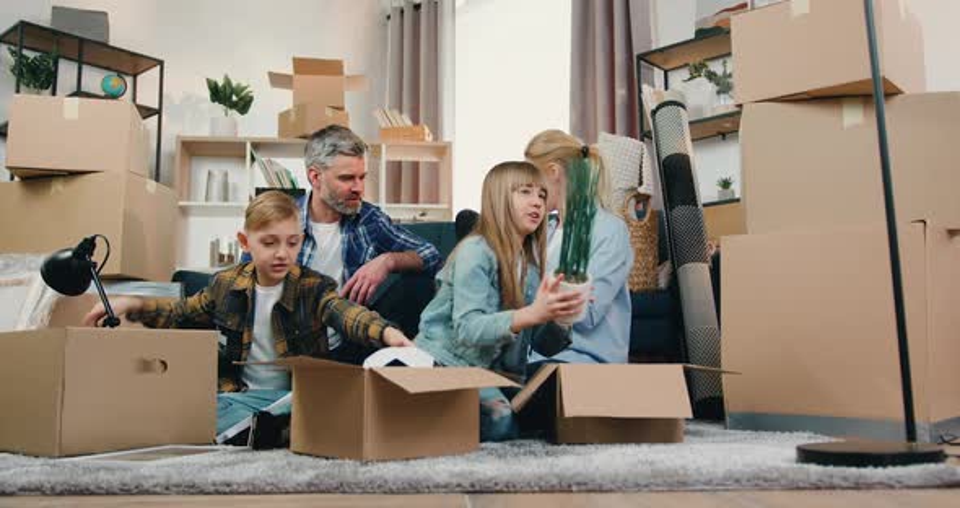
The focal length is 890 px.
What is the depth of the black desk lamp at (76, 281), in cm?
160.6
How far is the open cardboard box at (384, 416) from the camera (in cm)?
136.8
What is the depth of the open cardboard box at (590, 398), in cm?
153.8
